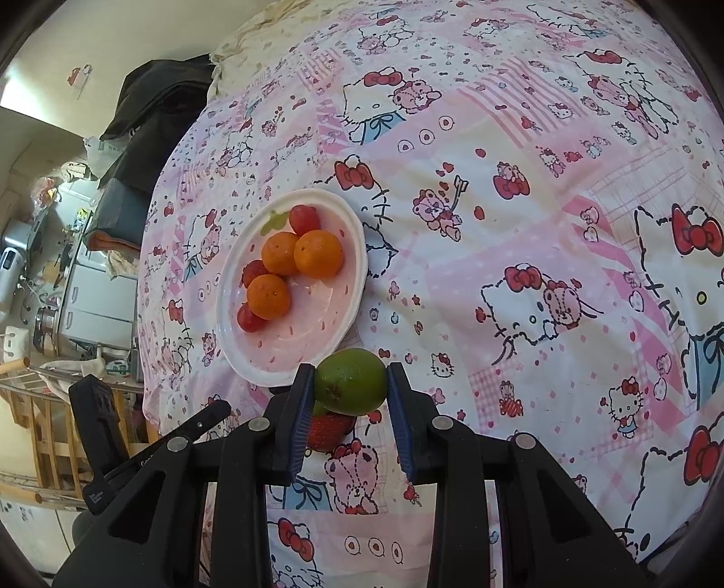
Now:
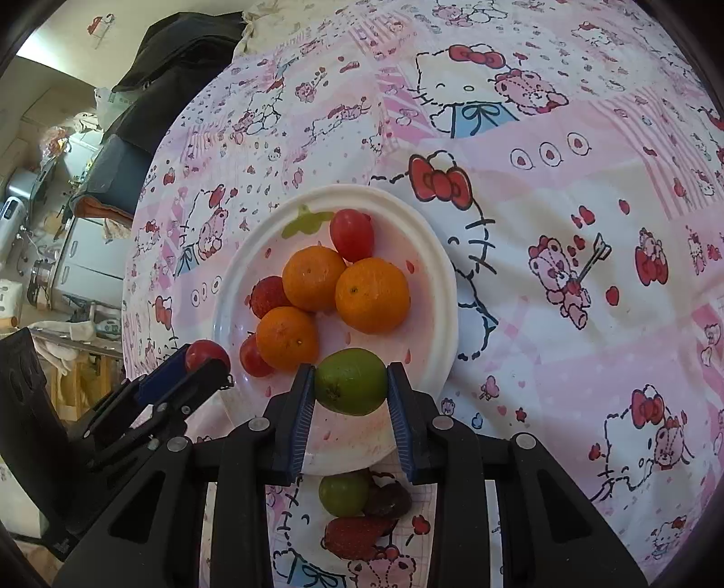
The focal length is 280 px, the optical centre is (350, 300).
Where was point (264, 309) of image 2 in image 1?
[251, 280]
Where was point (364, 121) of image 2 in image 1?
[309, 145]
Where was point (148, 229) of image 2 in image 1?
[156, 253]
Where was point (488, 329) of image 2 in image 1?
[390, 256]
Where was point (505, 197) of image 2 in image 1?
[393, 173]
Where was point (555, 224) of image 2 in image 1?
[427, 180]
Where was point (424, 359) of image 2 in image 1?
[353, 285]
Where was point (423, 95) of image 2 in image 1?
[347, 118]
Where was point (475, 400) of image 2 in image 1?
[389, 303]
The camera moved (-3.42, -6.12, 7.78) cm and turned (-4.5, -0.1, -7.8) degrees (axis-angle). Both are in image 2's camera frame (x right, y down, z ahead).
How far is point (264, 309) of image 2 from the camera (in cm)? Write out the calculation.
In image 1: (251, 280)
Lens distortion: small
Corrected for the turn = (251, 280) rotated by (4.5, 0.1, 7.8) degrees = (256, 244)
Shift in y = 244 − 309 = -65 px
Pixels from centre = 244 − 300 = -56 px
Depth = (focal length × move down − pixels from centre × move ahead) ÷ shift = (280 × (-6.12) − (-56) × 7.78) ÷ (-65) = (-1713.6 − (-435.68)) ÷ (-65) = -1277.92 ÷ (-65) = 19.7 cm
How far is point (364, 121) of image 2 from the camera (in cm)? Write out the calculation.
In image 1: (309, 145)
Lens distortion: too large to triangulate
Depth by eye ≈ 20.4 cm
